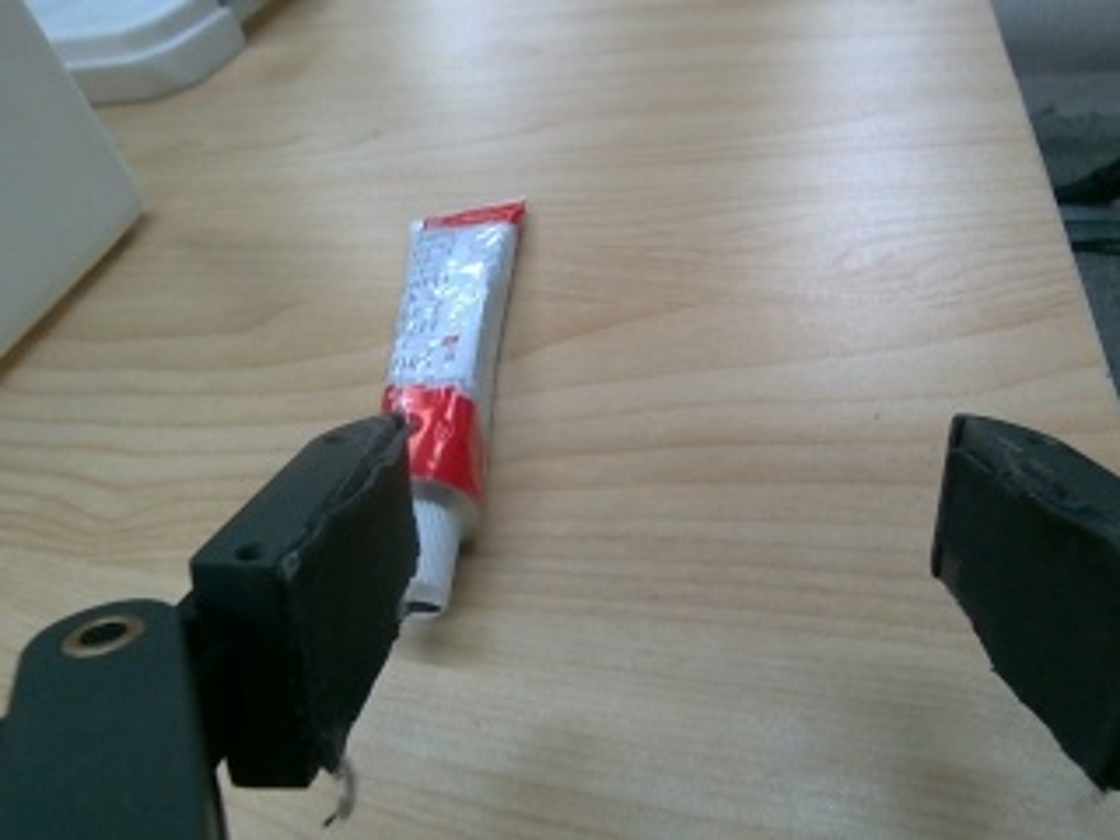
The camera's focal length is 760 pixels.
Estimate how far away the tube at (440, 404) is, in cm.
15.5
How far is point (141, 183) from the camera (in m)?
0.28
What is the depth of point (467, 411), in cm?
15.0
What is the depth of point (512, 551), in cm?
14.4
